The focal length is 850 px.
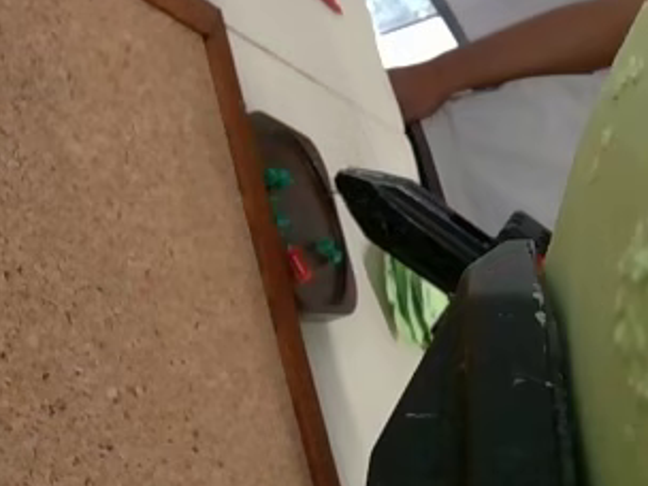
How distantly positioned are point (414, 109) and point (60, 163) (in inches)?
27.49

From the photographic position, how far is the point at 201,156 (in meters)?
0.301

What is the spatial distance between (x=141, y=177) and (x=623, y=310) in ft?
0.694

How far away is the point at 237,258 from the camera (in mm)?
304

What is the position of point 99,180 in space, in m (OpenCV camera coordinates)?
(-0.059, -0.017, 0.238)

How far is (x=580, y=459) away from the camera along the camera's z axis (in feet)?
0.213

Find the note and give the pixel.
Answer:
(636, 397)

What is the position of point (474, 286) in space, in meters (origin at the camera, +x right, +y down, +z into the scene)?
(0.014, 0.004, 0.080)

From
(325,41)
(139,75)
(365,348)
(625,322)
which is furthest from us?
(325,41)

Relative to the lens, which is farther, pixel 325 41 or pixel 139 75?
pixel 325 41

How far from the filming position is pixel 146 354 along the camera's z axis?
0.234 m

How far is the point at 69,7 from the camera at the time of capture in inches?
9.88

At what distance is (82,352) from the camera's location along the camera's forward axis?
21.1 centimetres

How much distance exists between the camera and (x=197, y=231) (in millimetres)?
281

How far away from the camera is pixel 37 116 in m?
0.222

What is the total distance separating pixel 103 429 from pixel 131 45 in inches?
4.99

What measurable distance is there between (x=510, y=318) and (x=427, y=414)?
12mm

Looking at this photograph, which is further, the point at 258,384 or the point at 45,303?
the point at 258,384
